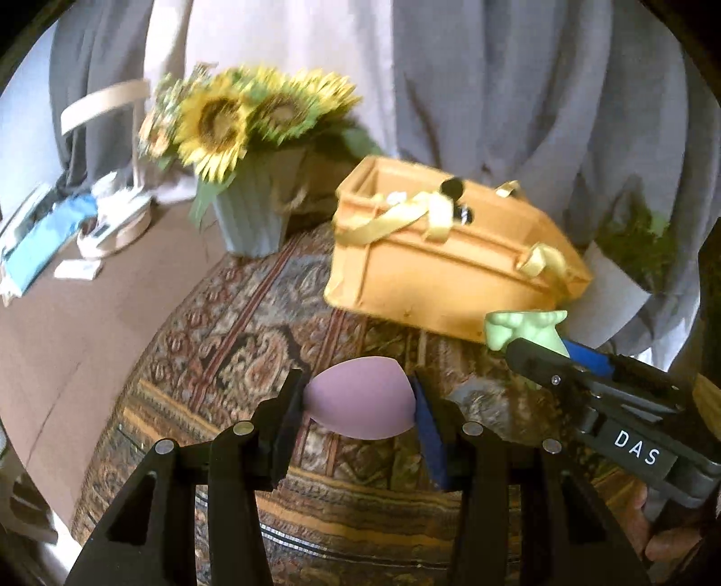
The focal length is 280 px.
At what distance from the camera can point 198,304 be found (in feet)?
0.987

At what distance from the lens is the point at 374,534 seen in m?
0.161

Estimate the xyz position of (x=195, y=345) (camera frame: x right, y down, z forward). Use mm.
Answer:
(-174, 43, 260)

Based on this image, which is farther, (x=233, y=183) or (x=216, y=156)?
(x=233, y=183)

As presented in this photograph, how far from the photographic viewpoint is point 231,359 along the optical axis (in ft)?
0.845

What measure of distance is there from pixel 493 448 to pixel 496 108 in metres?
0.437

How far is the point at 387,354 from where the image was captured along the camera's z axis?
0.294 metres

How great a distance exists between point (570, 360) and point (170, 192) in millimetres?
713

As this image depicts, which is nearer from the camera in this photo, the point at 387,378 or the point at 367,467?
the point at 387,378

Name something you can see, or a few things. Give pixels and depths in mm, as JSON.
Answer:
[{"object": "frog", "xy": [523, 327], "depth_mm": 133}, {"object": "bin", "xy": [442, 271], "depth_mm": 273}, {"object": "pink egg-shaped sponge", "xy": [361, 404], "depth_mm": 104}, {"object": "patterned rug", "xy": [235, 352], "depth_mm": 264}]

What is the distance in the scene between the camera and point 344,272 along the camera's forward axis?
30.9 cm

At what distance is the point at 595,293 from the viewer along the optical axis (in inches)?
11.83

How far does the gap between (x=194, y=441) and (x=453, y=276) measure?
29.5cm

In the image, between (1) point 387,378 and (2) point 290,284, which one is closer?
(1) point 387,378

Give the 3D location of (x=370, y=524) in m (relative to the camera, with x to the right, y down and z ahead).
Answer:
(0.010, 0.172, 0.167)

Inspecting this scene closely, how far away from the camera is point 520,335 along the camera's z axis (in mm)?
134

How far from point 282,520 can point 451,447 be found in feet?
0.575

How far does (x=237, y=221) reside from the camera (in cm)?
33.2
